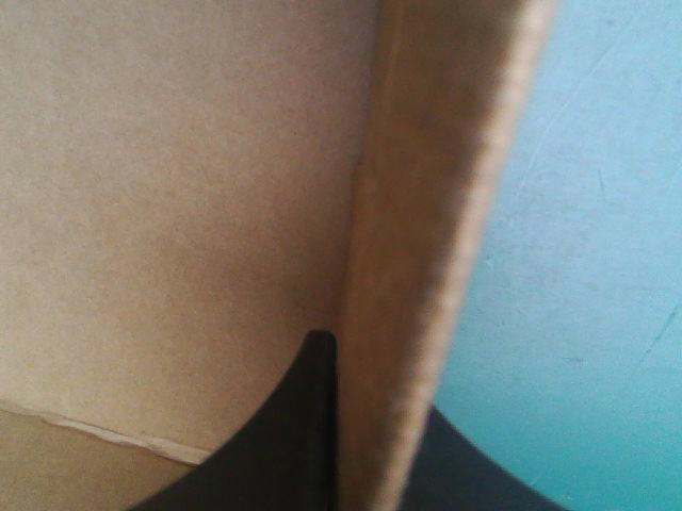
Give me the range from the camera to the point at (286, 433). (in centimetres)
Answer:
The camera is 7.7 cm from the point at (286, 433).
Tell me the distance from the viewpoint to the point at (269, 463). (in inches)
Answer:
I'd estimate 2.7 in.
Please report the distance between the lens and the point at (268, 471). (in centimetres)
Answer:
About 6.7 cm.
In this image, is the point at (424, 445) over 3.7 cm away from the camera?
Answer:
yes
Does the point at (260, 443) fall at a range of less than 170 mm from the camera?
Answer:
yes
